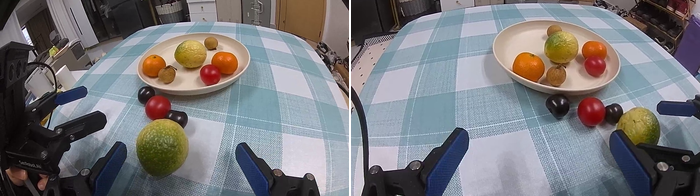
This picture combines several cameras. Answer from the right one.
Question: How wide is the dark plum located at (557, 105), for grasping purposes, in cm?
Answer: 3.1 cm

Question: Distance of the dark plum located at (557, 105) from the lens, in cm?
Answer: 22.1 cm

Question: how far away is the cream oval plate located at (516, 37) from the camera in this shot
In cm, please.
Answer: 36.5 cm

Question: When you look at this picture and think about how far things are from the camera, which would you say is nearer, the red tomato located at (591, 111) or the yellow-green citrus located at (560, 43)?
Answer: the red tomato

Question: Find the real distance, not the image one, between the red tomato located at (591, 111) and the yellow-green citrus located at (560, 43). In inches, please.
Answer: 5.1 in

